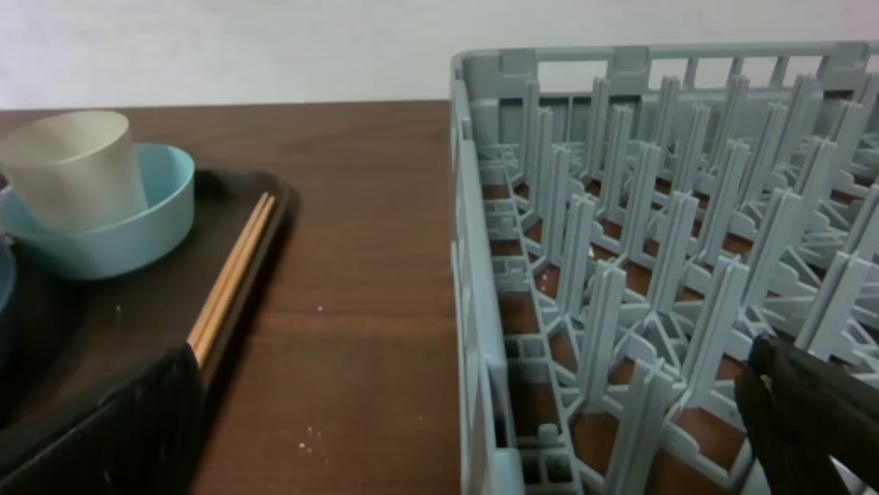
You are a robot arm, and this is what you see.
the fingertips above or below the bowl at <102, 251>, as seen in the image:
below
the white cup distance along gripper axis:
23.0 centimeters
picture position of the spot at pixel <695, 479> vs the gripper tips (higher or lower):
lower
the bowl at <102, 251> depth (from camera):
34.3 centimeters
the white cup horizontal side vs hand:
left
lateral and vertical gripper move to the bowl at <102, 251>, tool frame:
left 22.7 centimeters / down 10.8 centimeters
